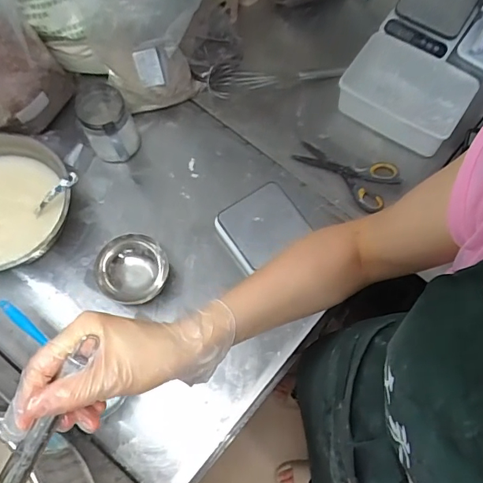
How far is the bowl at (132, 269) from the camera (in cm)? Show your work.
Edges: (94, 269), (169, 269)
Physical size ≈ 12.1 cm
Size in pixels = 169 − 94 = 75 px
Focal length ≈ 460 px
Distance from the camera = focal length × physical size / size in pixels = 460 × 12.1 / 75 = 74.2 cm
